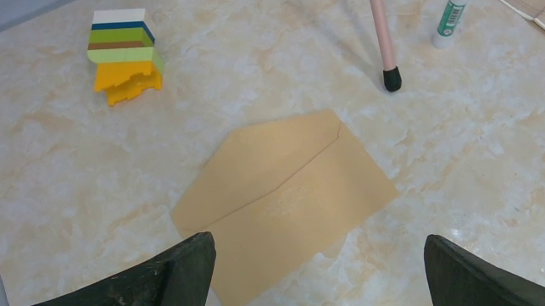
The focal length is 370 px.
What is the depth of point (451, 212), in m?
0.39
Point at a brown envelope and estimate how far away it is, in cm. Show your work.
Pixel: (291, 185)
Edge pixels: (229, 134), (314, 254)
Apparent size = sqrt((314 - 229)^2 + (254 - 134)^2) = 147 px
Real size: about 16.8 cm
Depth = focal length * real size / apparent size = 370 * 16.8 / 147 = 42.3 cm
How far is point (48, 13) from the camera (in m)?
0.49
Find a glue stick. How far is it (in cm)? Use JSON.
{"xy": [443, 32], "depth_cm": 42.9}
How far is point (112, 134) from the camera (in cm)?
43.3
